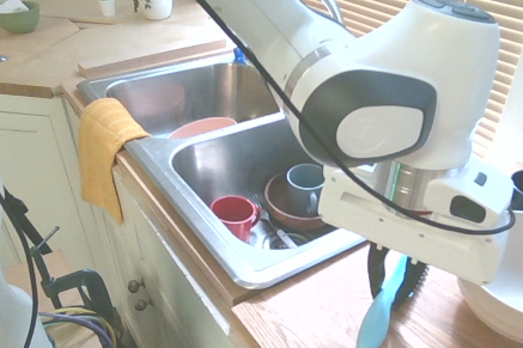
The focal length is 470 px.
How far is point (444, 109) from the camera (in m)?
0.378
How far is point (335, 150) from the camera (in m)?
0.367
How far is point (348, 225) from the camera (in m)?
0.531
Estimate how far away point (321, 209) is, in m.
0.544
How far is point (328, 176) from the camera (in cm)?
51.4
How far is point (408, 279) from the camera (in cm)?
52.8
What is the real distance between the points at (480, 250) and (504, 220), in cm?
3.6
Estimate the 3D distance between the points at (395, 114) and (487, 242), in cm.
16.7
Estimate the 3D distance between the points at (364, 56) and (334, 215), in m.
0.220
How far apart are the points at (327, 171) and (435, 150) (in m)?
0.147
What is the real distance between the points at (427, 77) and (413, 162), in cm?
8.1
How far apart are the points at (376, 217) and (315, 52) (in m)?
0.197
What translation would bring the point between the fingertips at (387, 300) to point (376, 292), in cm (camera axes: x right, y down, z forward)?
-1.6, -1.3, -1.2
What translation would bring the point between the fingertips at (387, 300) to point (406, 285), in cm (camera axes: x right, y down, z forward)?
1.0, -2.7, -4.6
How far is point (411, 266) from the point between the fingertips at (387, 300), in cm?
8.3
